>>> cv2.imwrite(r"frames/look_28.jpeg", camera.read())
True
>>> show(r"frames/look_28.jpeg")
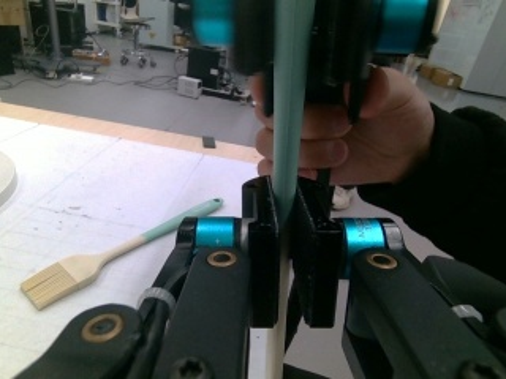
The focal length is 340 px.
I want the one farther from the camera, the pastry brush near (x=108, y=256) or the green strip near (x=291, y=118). the pastry brush
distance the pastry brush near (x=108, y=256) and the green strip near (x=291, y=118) about 24.8 cm
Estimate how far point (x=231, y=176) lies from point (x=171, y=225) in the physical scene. about 14.1 cm
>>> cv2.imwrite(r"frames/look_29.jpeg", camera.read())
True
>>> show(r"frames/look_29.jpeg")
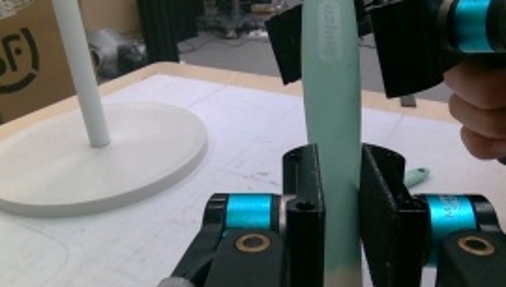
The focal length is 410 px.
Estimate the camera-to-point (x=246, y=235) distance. about 7.1 cm
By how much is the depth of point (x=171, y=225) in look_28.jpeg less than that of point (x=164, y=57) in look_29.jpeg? 113.7 cm
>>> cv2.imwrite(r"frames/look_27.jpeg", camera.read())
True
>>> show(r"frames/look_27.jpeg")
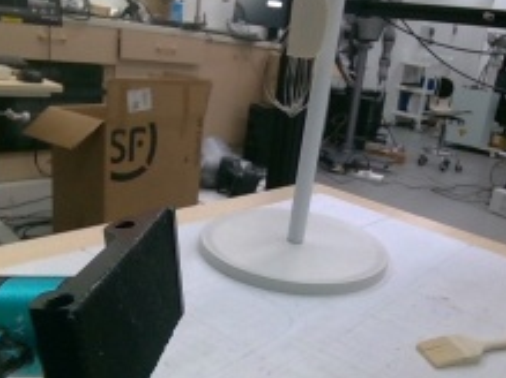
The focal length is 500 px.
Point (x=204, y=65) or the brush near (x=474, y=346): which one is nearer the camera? the brush near (x=474, y=346)
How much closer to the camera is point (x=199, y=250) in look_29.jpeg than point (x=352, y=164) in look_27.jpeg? 356.7 cm
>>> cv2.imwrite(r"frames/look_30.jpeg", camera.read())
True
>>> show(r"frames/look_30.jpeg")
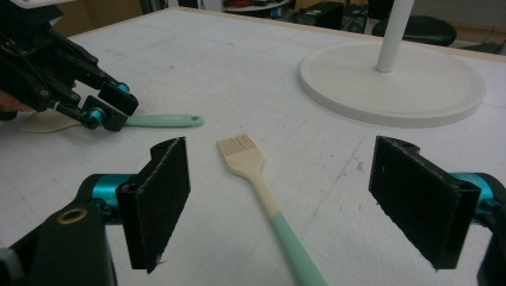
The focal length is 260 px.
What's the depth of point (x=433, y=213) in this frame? about 7.1 cm
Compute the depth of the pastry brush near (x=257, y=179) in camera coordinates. about 20.5 cm
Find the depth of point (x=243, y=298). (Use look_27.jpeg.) about 44.8 cm
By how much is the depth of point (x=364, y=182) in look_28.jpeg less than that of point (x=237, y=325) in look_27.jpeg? 17.6 cm
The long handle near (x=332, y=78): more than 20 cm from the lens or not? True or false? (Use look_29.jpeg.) false
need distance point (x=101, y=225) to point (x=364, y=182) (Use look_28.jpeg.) about 23.8 cm
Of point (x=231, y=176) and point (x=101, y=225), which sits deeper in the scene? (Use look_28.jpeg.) point (x=231, y=176)
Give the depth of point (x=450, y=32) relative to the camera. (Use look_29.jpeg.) about 11.5 cm
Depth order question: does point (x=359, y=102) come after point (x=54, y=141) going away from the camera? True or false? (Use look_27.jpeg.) true
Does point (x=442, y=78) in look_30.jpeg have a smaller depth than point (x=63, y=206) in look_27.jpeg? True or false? true
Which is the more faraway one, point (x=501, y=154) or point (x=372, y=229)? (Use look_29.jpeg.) point (x=501, y=154)
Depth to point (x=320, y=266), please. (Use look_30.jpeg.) about 15.5 cm
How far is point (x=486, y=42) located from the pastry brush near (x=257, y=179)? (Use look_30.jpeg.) about 255.7 cm
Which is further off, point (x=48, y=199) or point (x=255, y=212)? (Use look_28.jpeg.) point (x=48, y=199)
